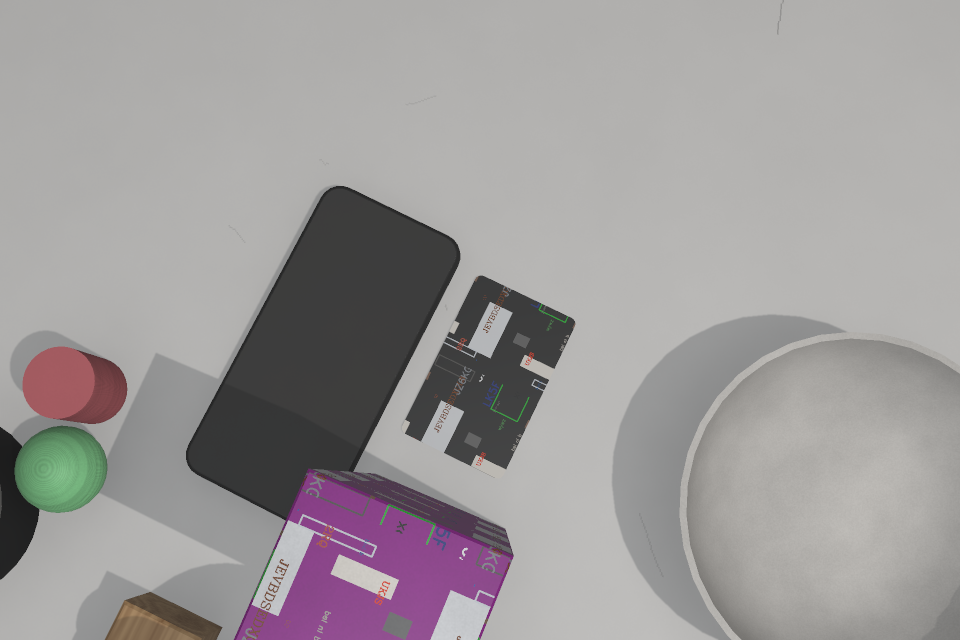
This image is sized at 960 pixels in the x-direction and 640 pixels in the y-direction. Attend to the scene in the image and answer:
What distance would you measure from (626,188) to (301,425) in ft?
0.65

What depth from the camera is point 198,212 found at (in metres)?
0.52

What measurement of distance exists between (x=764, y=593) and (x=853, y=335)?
0.411 ft

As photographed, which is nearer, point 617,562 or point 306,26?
point 617,562

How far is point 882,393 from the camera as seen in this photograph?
48.7 centimetres

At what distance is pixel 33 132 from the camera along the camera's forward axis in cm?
52.9

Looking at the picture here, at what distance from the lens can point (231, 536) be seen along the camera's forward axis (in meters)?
0.50

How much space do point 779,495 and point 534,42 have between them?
0.26m

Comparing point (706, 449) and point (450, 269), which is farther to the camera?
point (450, 269)

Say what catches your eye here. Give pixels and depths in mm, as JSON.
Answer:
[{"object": "bowl", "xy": [830, 494], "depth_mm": 493}, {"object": "ball", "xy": [60, 469], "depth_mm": 465}]

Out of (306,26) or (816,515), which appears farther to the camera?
(306,26)

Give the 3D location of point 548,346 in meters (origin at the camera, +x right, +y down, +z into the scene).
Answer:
(0.033, 0.013, 0.509)

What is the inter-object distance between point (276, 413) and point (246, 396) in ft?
0.06

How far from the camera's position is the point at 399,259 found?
509 mm

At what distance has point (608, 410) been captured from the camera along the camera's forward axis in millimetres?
504

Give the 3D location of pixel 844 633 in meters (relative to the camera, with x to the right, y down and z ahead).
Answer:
(0.165, 0.142, 0.474)

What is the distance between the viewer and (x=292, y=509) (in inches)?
12.31

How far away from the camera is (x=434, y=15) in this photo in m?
0.54
